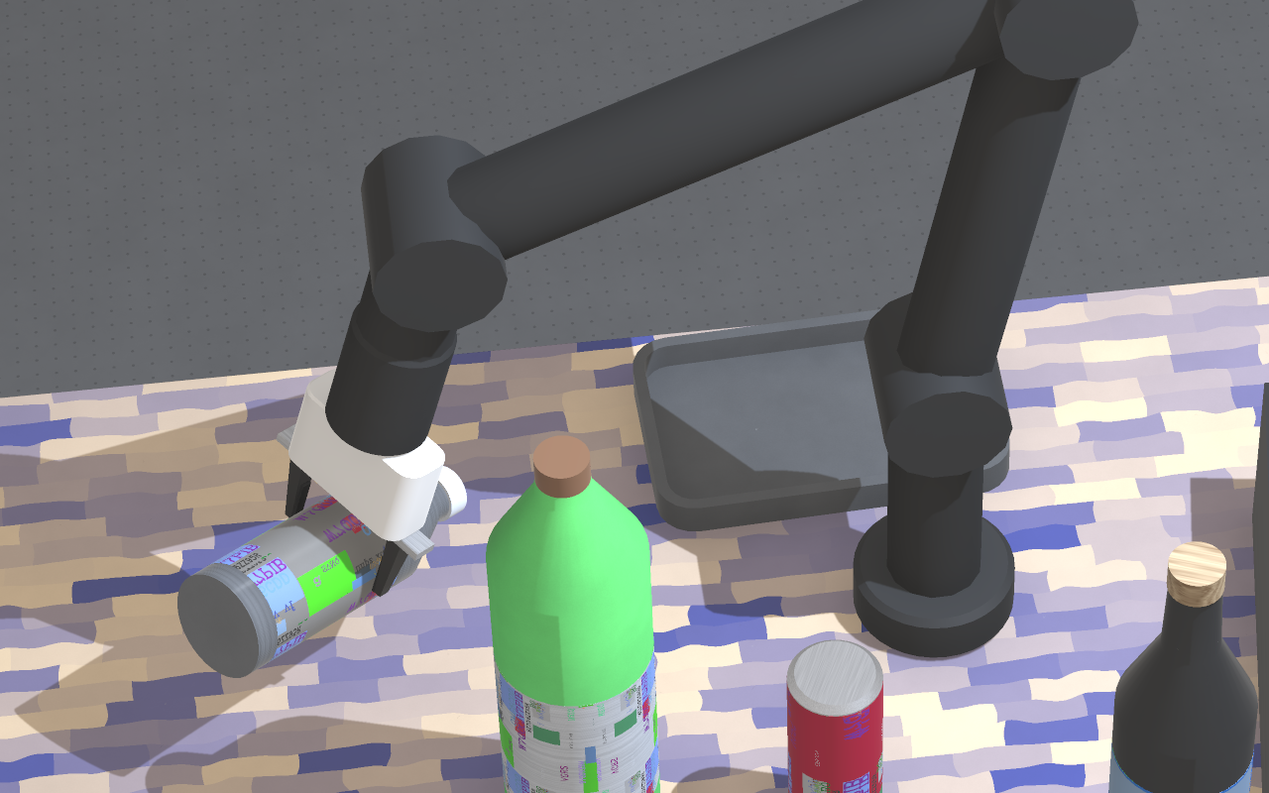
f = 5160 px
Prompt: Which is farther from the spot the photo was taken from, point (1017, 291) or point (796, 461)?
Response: point (1017, 291)

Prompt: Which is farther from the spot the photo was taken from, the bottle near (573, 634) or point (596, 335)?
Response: point (596, 335)

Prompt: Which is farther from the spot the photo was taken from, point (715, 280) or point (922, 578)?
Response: point (715, 280)

